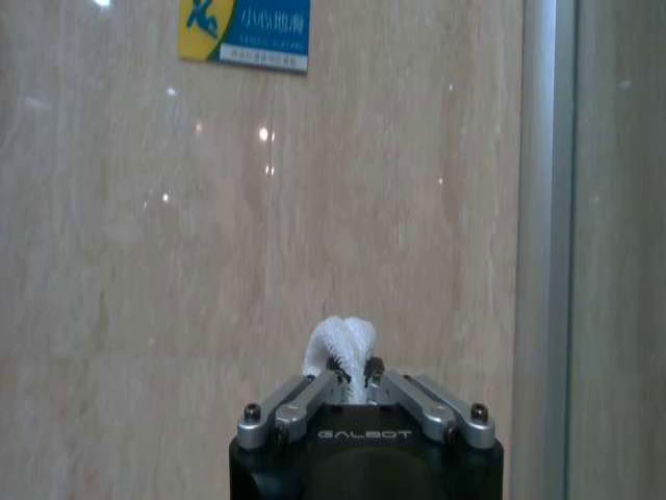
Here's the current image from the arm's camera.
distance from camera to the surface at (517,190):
13 inches
